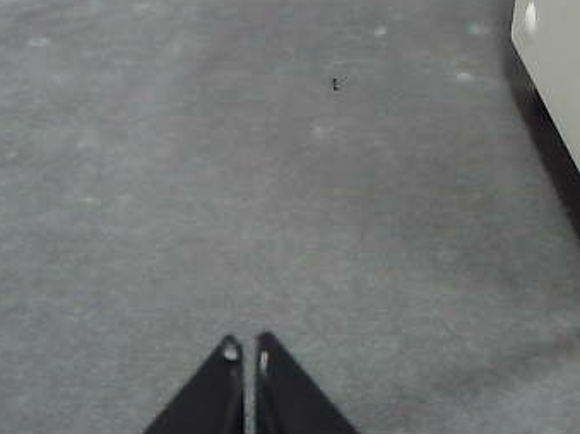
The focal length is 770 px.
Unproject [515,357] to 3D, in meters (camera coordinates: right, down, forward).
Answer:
(0.079, 0.050, 0.283)

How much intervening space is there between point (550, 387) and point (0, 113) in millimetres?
329

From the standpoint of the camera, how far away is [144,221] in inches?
13.96

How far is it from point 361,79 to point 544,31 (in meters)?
0.126

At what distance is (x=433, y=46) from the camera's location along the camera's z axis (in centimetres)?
50.1

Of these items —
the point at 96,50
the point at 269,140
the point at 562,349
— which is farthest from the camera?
the point at 96,50

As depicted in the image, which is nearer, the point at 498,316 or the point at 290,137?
the point at 498,316

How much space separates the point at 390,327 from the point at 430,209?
3.16 inches

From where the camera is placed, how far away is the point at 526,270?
0.322 meters

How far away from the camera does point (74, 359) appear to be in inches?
11.23

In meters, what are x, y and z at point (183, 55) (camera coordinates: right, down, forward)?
(-0.070, -0.106, 0.502)

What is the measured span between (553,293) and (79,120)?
0.874 ft

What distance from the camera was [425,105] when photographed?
1.437 feet

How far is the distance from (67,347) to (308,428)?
0.717 feet

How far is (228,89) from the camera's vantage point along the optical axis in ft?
1.511

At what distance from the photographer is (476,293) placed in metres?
0.312

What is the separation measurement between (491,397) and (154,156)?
0.692 ft

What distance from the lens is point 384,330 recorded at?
29.6cm

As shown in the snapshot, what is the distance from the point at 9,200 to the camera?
370mm

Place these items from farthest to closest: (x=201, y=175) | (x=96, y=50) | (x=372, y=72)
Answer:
(x=96, y=50), (x=372, y=72), (x=201, y=175)

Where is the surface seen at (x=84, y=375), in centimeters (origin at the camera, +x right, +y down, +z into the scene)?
(-7.4, 5.7, 27.9)

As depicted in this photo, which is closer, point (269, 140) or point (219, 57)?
point (269, 140)

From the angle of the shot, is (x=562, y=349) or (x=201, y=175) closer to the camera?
(x=562, y=349)
